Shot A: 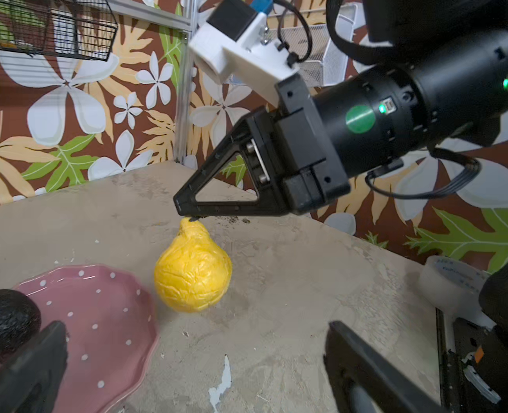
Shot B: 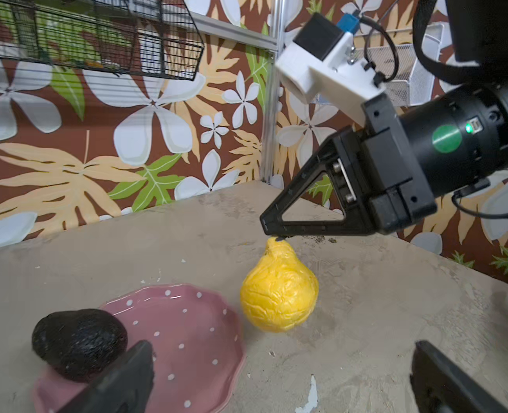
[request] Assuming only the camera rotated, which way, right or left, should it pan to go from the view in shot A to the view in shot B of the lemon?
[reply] left
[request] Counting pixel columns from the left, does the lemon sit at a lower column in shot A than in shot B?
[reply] yes
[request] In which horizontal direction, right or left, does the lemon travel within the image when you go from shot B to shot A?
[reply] left
